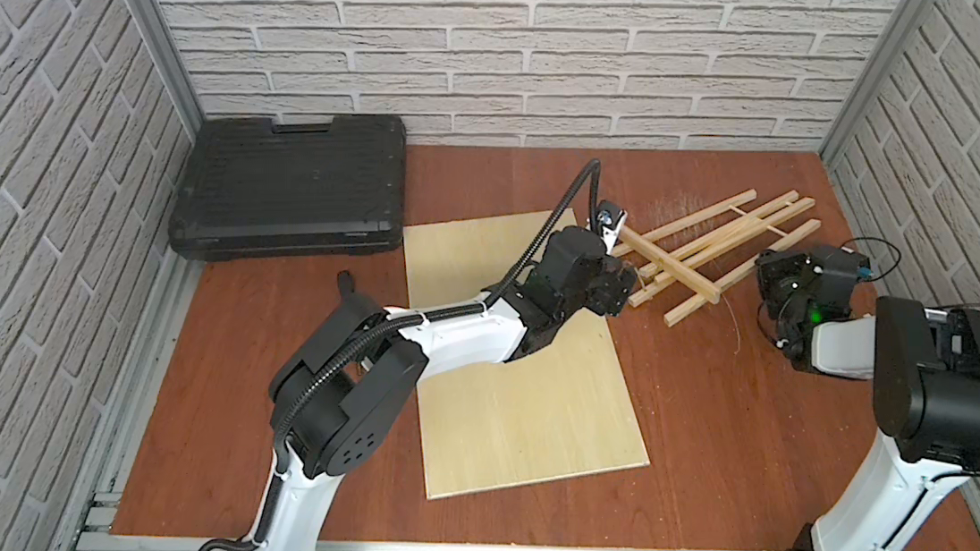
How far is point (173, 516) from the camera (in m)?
0.823
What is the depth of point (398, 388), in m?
0.515
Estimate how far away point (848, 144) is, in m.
1.213
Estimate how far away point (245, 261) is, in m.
1.072
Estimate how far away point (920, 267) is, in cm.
101.0
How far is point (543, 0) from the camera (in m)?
1.029
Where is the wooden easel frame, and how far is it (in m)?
(708, 250), 1.048 m
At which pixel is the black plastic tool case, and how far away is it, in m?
(255, 190), 1.073 m
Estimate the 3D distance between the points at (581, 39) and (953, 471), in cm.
78.3
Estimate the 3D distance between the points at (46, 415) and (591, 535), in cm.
70.1
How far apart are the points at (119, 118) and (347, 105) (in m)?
0.372
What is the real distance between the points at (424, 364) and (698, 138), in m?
0.897
